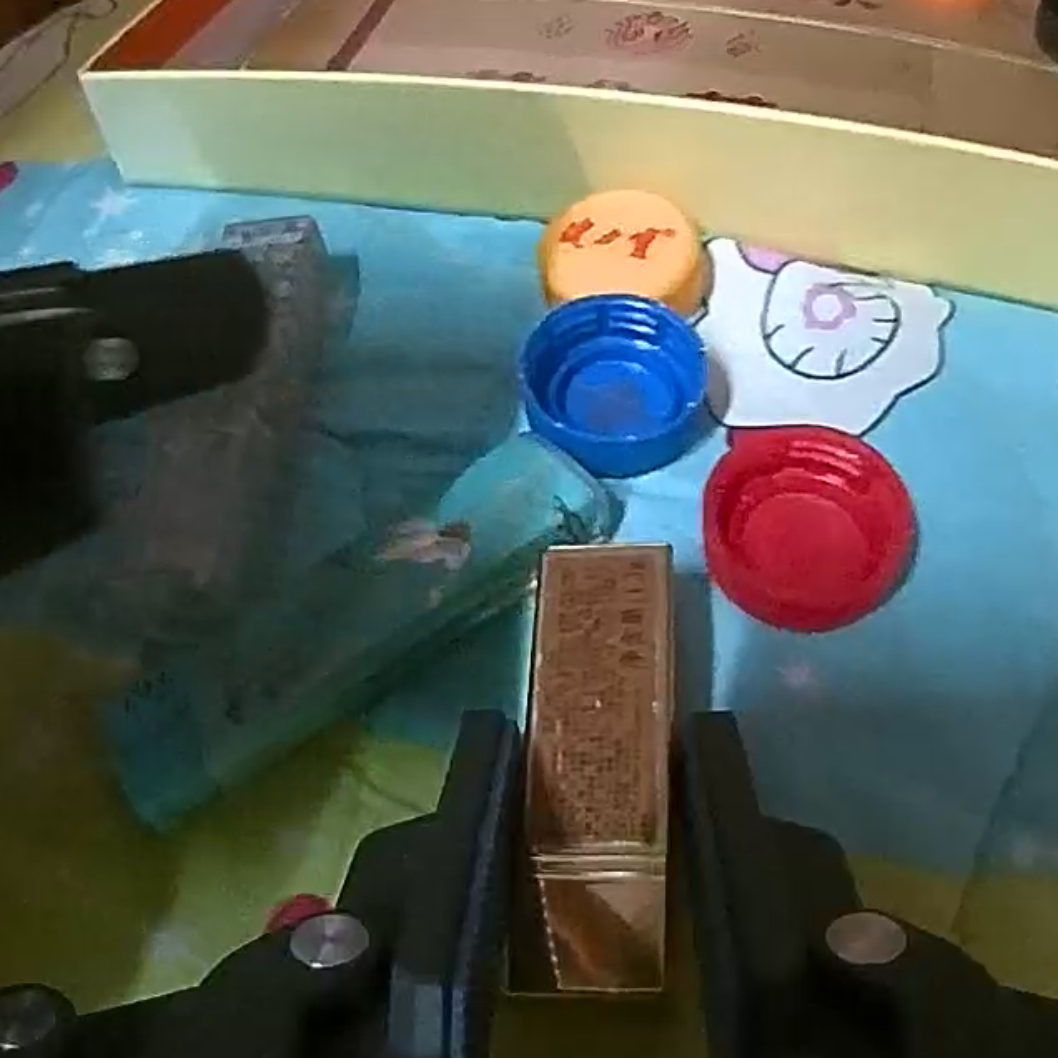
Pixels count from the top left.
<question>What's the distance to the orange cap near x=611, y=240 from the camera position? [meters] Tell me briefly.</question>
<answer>The orange cap near x=611, y=240 sits 0.179 meters from the camera.</answer>
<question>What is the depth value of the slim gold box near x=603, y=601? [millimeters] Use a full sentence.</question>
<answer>The distance between the lens and the slim gold box near x=603, y=601 is 131 millimeters.</answer>
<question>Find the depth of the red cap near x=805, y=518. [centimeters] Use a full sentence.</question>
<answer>Measured from the camera, the red cap near x=805, y=518 is 15.1 centimeters away.</answer>
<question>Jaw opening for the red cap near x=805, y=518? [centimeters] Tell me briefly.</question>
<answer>The red cap near x=805, y=518 has a width of 3.1 centimeters.</answer>
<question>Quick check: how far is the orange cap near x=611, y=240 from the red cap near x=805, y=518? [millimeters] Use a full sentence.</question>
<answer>In the real scene, the orange cap near x=611, y=240 and the red cap near x=805, y=518 are separated by 63 millimeters, point to point.</answer>
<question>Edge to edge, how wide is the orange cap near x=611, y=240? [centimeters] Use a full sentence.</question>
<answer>A gripper closing on the orange cap near x=611, y=240 needs an opening of about 2.9 centimeters.</answer>
